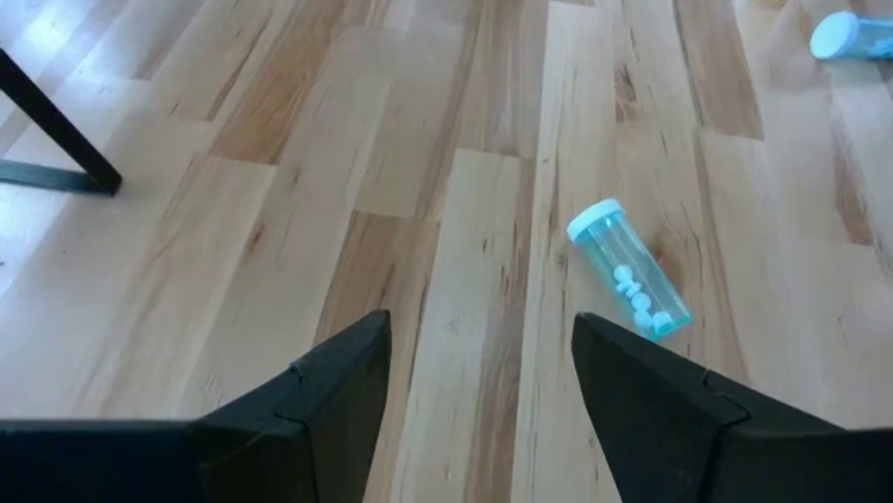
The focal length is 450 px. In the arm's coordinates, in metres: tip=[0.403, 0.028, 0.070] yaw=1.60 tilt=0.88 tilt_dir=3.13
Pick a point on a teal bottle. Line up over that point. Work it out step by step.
Teal bottle: pixel (629, 268)
Going straight down, the gripper lands at: (466, 407)
Error right in the image ≈ 0.073 m
Error up in the image ≈ 0.057 m
Image right, in the arm's axes = (cos(yaw), sin(yaw)) = (cos(1.60), sin(1.60)) = (-0.029, 1.000)
Image up, in the arm's axes = (-sin(yaw), cos(yaw)) = (-1.000, -0.029)
Move = error right * image right + error up * image up = 0.073 * (-0.029, 1.000) + 0.057 * (-1.000, -0.029) = (-0.059, 0.071) m
New position = tip + move = (0.403, 0.028) + (-0.059, 0.071) = (0.344, 0.099) m
Length of the move = sqrt((-0.059)^2 + 0.071^2) = 0.092 m
Lined up to begin with (within 0.02 m)? 0.092 >= 0.02, so no
